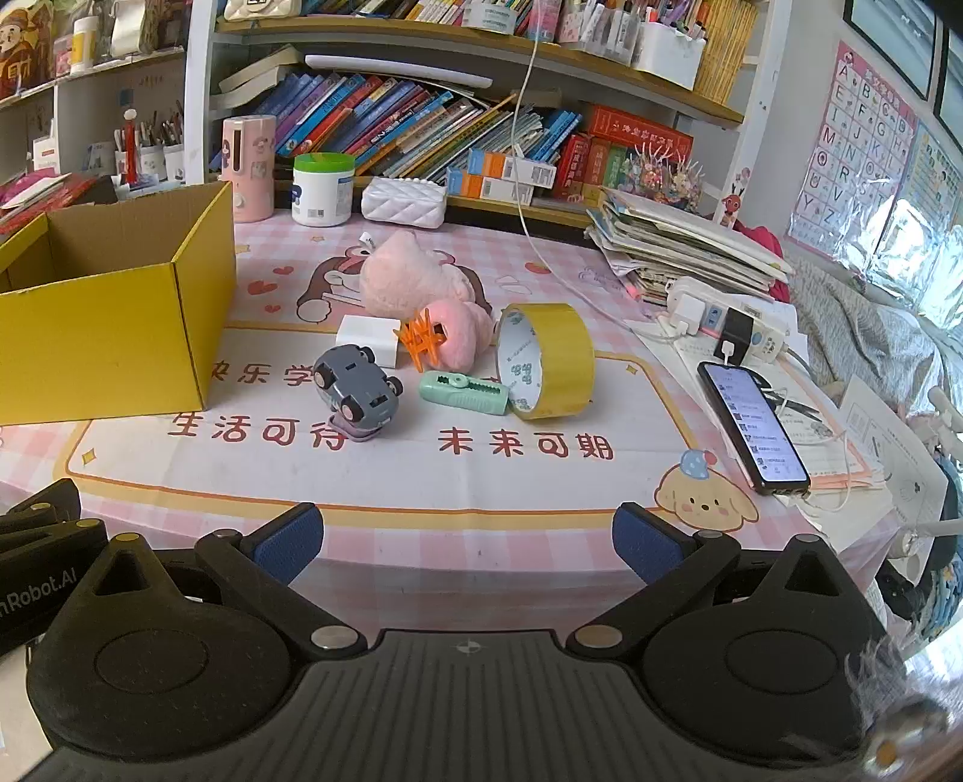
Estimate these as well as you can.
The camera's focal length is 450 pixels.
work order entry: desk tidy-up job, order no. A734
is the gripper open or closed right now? it's open, with a wide gap between the two fingers.
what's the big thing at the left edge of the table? an open yellow box
Distance from camera: which is greater, the lit phone seen at x=753, y=431 or the power strip seen at x=764, y=342? Reply in plain English. The power strip is further away.
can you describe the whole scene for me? a robot gripper faces a desk with a pink checked cover printed with cartoon animals and chinese writing. some small items sit in the middle, with papers and a power strip off to the right. behind them are shelves packed with books and pens, and letter charts hang on the wall.
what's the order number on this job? A734
Does the grey toy car seen at x=357, y=388 or the smooth mint-green oblong gadget seen at x=464, y=391 sit farther from the camera? Reply in plain English. Probably the smooth mint-green oblong gadget.
Find the true width of the grey toy car seen at x=357, y=388. Reply in plain English. Close to 0.043 m.
